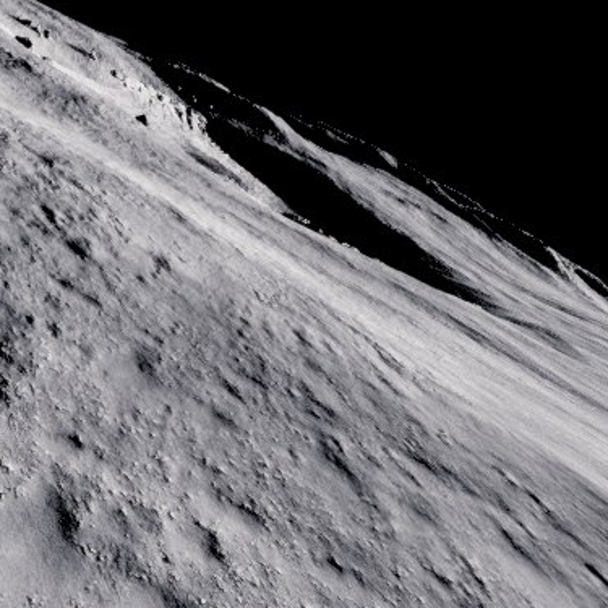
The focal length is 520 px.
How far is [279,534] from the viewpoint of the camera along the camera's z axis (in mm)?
7823

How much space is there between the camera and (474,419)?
18.1 m

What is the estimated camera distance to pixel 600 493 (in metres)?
17.7

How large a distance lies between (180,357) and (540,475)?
442 inches

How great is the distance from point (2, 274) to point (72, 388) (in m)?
3.52

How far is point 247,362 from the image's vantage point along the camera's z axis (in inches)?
486

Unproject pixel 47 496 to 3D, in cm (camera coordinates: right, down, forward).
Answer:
(-306, 228, 602)

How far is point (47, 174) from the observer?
1731cm

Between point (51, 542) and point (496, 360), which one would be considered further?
point (496, 360)

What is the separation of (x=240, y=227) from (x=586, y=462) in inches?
1055

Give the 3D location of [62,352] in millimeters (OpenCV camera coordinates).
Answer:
(-4238, 845, 8677)

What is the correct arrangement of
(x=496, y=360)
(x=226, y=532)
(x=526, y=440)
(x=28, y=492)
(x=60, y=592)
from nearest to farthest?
1. (x=60, y=592)
2. (x=28, y=492)
3. (x=226, y=532)
4. (x=526, y=440)
5. (x=496, y=360)

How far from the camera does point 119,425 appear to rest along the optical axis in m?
7.89

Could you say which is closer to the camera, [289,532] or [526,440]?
[289,532]

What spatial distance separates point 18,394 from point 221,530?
3.47 metres

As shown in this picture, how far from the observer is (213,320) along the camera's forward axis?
13.5 metres

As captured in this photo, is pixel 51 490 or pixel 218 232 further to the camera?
pixel 218 232

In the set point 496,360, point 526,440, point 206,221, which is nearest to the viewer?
point 526,440

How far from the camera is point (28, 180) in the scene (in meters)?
15.4

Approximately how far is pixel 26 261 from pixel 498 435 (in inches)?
587

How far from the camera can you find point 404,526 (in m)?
9.82

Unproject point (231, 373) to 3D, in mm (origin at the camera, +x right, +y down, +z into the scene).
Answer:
(-1654, 1496, 11393)

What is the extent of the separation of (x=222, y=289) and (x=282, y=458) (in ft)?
25.3
